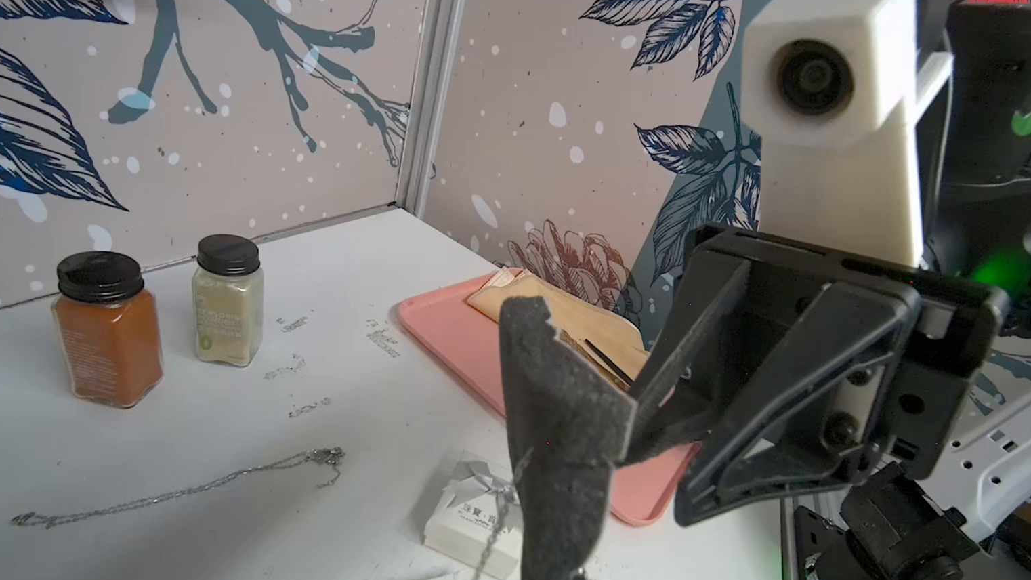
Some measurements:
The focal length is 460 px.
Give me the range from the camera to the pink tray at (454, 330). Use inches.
Its depth is about 22.9 in.
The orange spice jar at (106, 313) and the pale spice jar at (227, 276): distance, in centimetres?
About 7.9 cm.
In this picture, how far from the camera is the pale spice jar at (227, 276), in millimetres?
That's 373 mm.
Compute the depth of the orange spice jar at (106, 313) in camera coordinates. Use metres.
I'd estimate 0.313 m.
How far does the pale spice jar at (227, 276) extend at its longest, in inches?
About 4.3 in, I think.
